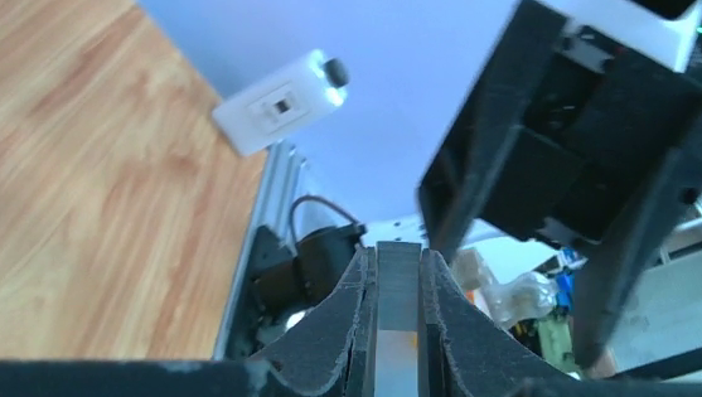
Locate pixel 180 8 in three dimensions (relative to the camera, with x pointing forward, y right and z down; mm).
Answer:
(752, -227, -256)

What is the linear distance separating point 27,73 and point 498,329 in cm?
53.2

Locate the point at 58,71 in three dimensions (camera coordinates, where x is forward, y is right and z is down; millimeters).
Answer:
(537, -273, -120)

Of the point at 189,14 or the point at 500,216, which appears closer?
the point at 500,216

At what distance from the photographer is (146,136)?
60.7 cm

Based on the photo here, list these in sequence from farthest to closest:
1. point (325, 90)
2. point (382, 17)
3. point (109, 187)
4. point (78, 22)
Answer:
point (382, 17) > point (325, 90) > point (78, 22) > point (109, 187)

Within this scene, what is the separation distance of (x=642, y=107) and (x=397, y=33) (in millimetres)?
579

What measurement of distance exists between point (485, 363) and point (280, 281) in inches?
22.19

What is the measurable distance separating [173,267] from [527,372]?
529 millimetres

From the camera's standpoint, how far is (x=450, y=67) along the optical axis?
2.595 ft

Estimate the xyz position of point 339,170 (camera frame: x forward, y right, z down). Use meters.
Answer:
(0.927, -0.017, -0.047)

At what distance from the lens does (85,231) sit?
487 millimetres

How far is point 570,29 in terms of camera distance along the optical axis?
226 mm

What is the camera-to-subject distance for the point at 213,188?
672mm

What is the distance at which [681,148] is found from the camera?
8.06 inches

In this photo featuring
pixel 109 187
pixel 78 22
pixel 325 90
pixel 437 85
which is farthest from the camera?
pixel 437 85

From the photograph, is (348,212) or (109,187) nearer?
(109,187)

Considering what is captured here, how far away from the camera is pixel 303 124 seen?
70.5cm

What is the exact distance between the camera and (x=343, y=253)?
58.1cm

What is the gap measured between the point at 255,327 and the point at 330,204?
305 millimetres

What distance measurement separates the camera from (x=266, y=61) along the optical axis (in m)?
0.800

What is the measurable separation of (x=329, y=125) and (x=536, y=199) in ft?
2.100
